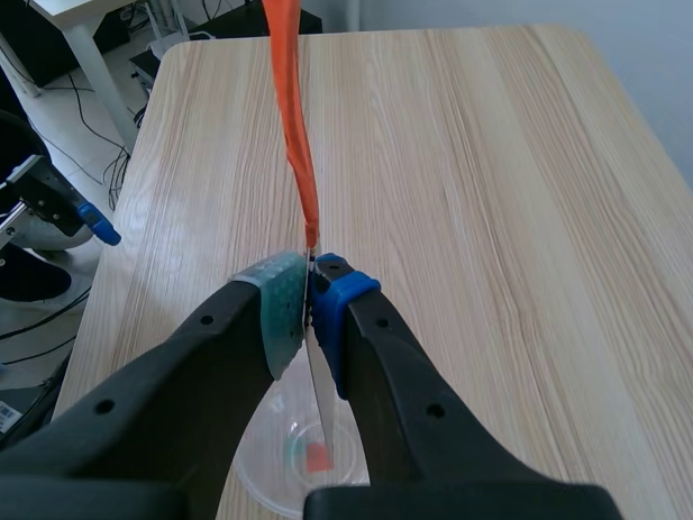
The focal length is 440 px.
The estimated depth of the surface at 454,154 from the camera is 49 cm.
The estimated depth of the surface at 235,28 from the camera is 109 cm.
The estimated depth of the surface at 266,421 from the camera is 34 cm.
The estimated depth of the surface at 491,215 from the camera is 44 cm.
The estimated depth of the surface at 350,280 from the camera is 10 cm.
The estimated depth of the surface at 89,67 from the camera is 76 cm.
